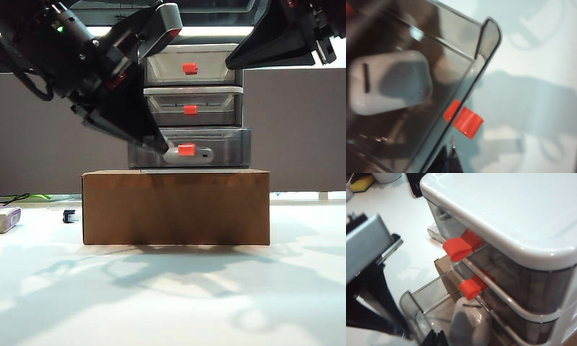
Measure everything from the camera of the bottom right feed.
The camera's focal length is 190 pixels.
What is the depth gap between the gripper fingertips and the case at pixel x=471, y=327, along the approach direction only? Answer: 7.5 centimetres
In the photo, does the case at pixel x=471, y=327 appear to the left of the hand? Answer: no
